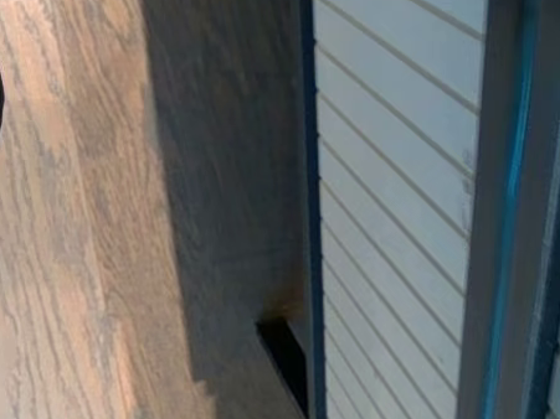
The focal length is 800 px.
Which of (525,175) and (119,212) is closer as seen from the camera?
(525,175)

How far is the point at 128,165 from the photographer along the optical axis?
43.9cm

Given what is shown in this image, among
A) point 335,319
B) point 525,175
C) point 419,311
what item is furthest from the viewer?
point 335,319

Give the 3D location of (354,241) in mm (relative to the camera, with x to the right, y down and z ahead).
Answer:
(29, 12, 325)

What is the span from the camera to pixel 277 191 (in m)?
0.486

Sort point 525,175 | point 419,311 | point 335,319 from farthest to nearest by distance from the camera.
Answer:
point 335,319
point 419,311
point 525,175

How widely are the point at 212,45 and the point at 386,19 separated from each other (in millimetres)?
190

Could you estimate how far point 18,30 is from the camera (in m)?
0.378

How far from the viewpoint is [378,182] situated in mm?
287

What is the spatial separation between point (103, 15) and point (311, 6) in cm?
13.1

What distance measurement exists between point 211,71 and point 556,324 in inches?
10.74

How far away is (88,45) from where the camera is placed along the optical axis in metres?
0.396

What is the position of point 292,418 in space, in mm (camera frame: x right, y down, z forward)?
(8, 150, 596)

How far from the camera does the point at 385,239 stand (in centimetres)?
29.3

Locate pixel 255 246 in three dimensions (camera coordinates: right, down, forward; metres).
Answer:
(-0.016, 0.022, 0.502)

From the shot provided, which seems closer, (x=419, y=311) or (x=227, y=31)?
(x=419, y=311)

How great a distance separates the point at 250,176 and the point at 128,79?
9.9 cm

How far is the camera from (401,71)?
24.5cm

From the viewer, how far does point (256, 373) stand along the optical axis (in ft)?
1.839

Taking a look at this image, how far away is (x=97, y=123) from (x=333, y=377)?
0.583 feet

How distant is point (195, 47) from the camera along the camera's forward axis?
41.8 cm

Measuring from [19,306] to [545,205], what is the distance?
1.169 ft
